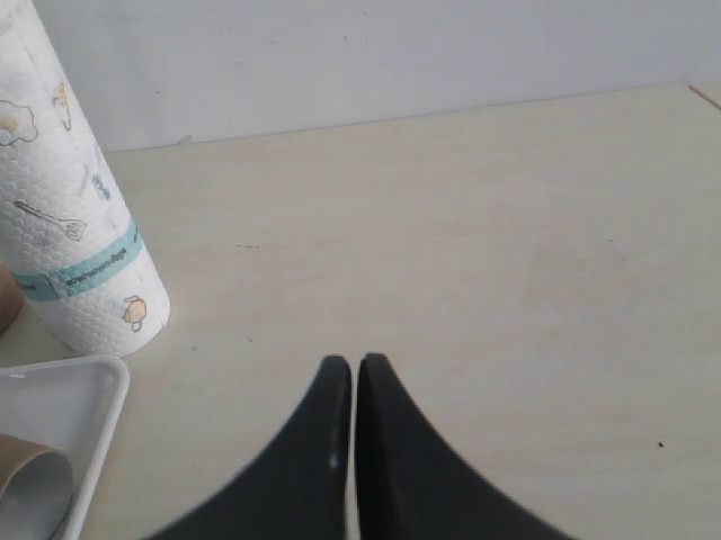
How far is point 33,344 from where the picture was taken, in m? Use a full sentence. The distance from the camera to point 33,344 is 0.421 metres.
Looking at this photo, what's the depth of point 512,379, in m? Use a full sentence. The depth of point 512,379 is 0.339 metres.
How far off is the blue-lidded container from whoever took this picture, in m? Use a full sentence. No blue-lidded container in view, so I can't say.
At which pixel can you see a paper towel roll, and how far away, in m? 68,224, 0.333 metres
